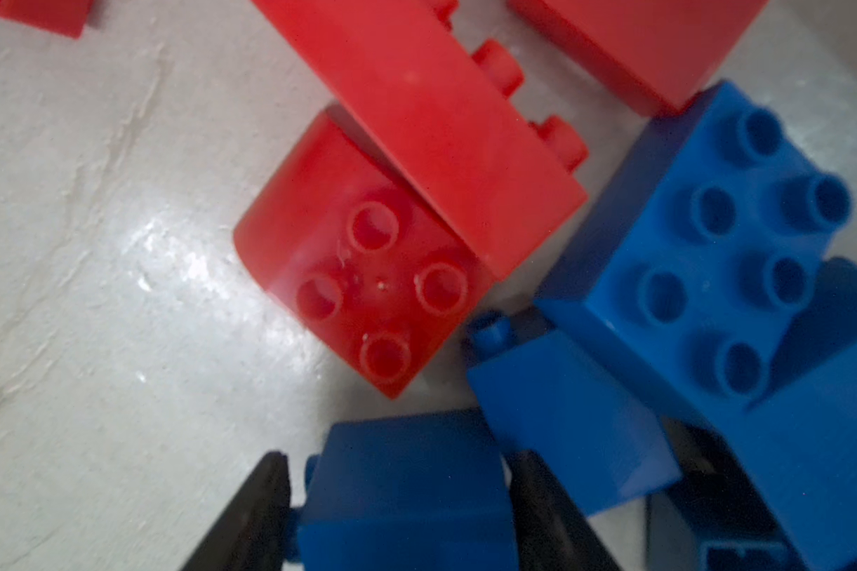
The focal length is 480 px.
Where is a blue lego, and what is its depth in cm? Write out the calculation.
Pixel: (406, 529)
Endpoints: (296, 539), (513, 524)
Apparent span = √((513 − 296)² + (539 − 524)²) = 218 px
True span ≈ 3.8 cm
Depth = focal length × true span / apparent span = 480 × 3.8 / 218 = 8.4 cm
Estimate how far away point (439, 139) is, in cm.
7.4
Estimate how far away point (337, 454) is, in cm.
10.3
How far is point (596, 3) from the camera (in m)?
0.086
